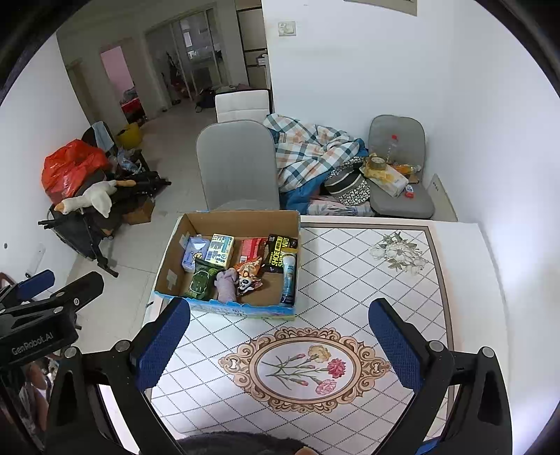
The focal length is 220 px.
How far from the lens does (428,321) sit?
0.437 meters

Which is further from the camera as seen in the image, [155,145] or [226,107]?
[155,145]

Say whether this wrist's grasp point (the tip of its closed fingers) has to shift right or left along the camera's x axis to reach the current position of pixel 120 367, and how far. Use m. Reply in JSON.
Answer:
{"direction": "left", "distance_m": 0.061}

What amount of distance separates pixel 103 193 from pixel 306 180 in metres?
1.470

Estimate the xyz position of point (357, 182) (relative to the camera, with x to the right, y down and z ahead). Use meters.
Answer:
(0.439, -0.306, 1.110)

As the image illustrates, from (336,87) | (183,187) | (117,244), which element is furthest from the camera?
(183,187)

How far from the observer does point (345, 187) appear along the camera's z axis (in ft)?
3.635

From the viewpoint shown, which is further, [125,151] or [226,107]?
[125,151]

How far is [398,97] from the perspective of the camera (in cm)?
87.6

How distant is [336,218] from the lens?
0.653 metres

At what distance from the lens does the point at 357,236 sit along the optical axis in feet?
2.000

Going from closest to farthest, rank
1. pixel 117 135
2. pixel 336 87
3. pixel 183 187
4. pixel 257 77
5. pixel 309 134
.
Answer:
1. pixel 336 87
2. pixel 309 134
3. pixel 183 187
4. pixel 117 135
5. pixel 257 77

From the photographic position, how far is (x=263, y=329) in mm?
487

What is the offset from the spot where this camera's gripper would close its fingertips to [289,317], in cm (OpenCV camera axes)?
(2.6, 14.3, 33.1)

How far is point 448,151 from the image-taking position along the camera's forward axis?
0.813 meters

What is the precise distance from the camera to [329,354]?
43.6cm

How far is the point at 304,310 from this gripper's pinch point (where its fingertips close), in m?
0.406

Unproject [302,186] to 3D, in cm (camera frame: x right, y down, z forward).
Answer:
(12.7, -25.9, 107.8)

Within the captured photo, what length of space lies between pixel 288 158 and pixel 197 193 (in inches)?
44.71

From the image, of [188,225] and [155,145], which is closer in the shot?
[188,225]

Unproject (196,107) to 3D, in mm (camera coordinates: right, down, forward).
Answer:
(-1460, -2336, 3176)

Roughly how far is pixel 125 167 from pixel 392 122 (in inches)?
87.38

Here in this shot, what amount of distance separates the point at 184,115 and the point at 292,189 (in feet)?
11.043

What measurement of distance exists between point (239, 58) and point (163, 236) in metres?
3.264

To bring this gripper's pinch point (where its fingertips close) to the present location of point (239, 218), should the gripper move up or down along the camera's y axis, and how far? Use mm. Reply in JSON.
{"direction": "up", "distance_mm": 87}

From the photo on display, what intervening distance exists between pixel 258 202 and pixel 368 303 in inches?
29.63

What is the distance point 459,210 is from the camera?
0.766 m
